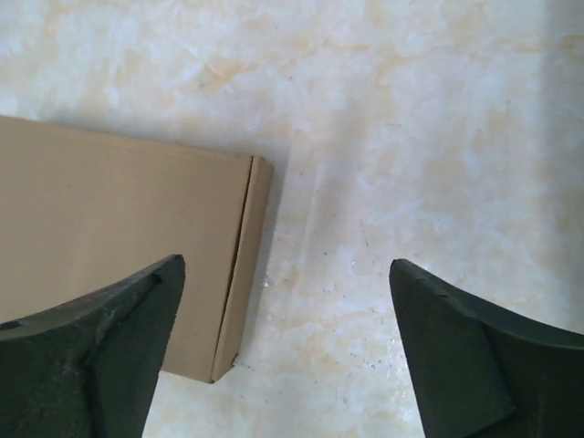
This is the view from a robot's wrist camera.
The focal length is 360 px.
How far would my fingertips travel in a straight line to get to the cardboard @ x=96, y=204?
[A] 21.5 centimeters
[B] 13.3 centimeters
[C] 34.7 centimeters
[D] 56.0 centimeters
[A]

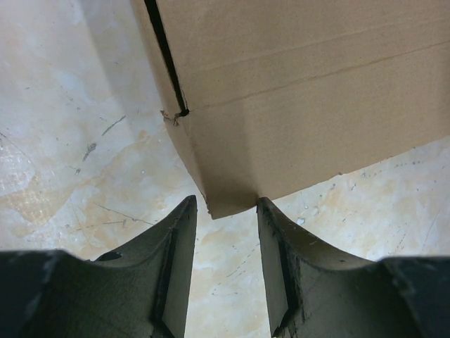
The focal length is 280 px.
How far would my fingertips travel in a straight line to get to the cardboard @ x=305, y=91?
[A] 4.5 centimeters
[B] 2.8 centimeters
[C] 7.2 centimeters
[C]

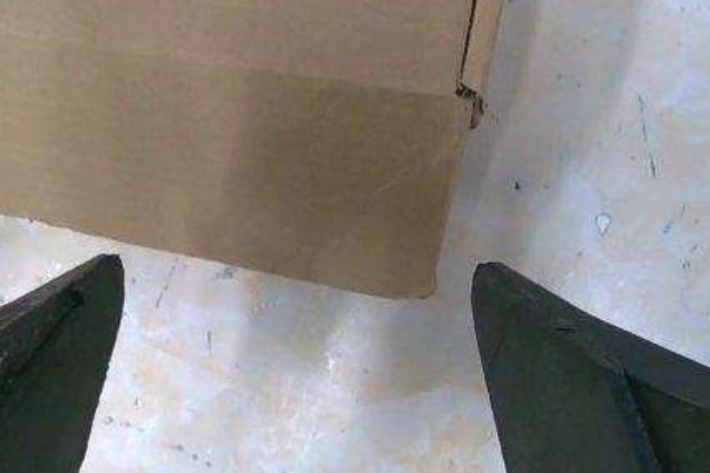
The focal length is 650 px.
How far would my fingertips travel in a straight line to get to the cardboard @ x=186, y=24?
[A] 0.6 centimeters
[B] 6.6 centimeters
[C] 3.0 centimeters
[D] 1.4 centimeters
[B]

